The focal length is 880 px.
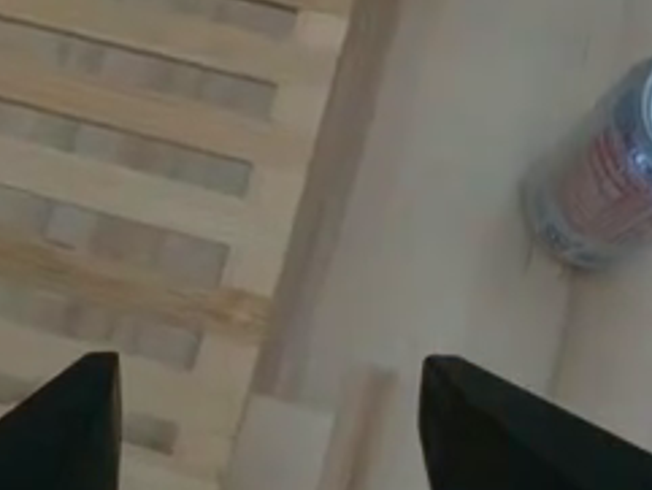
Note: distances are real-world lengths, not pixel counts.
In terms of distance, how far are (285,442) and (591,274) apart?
0.558 feet

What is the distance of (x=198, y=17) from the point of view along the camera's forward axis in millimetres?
283

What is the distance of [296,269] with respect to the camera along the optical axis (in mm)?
432

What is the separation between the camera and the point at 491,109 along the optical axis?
0.46 meters

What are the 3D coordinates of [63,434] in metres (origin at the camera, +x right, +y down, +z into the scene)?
(-0.024, 0.017, 0.077)

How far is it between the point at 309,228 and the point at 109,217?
18.8cm

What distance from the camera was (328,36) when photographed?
28.0cm

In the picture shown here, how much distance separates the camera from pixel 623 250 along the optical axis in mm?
406

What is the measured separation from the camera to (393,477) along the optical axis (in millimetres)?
413

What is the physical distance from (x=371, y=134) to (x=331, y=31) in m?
0.17

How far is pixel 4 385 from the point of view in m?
0.25

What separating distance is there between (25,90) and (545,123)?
28.6cm

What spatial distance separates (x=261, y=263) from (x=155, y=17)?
0.09 metres

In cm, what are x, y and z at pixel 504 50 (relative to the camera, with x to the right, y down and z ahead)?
(9.1, -10.1, 47.3)

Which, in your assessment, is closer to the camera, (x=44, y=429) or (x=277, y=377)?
(x=44, y=429)

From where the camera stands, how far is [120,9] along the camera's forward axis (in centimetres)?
27.3

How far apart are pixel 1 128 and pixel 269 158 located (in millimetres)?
86

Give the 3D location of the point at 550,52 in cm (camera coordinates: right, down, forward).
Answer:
(11.4, -10.0, 47.5)

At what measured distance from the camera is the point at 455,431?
0.10 metres
